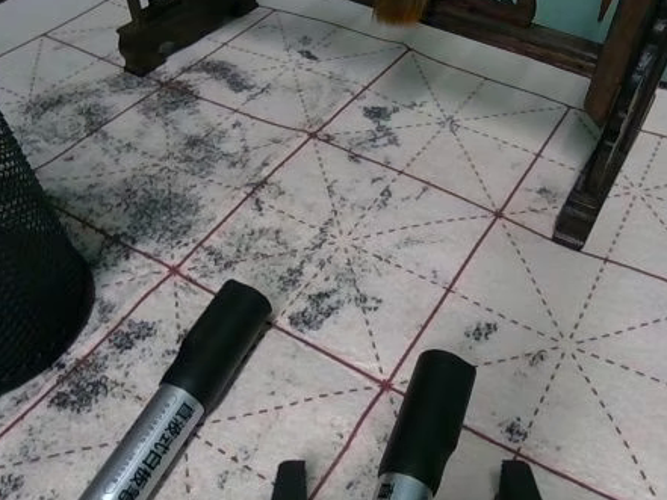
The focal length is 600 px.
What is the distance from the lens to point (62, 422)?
8.09 inches

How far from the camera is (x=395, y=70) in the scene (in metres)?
0.346

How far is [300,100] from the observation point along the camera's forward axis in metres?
0.329

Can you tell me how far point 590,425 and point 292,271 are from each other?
12.8cm

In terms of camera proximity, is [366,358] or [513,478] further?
[366,358]

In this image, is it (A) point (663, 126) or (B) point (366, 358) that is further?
(A) point (663, 126)

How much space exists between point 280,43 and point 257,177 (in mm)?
122

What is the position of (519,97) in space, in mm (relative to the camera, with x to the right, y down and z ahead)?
(102, -84, 327)

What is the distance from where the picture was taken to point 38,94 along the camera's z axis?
34.3 centimetres

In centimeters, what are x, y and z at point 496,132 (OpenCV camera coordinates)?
(8.4, -6.1, 30.6)

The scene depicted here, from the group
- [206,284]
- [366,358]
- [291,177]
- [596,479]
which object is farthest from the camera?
[291,177]

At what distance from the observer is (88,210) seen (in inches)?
10.91

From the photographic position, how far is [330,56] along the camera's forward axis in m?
0.358

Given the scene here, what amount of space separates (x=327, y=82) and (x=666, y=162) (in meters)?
0.182

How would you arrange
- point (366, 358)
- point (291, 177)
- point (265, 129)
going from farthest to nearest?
point (265, 129) → point (291, 177) → point (366, 358)

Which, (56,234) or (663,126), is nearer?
(56,234)

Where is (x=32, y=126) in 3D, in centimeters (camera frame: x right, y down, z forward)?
(-15.5, -6.3, 32.3)

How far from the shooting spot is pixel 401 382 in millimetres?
210

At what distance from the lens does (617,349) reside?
0.214 metres

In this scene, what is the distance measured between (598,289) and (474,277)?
0.050 m

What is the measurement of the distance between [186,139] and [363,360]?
0.518 ft

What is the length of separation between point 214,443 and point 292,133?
0.550 feet

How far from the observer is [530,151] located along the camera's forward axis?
0.966 ft
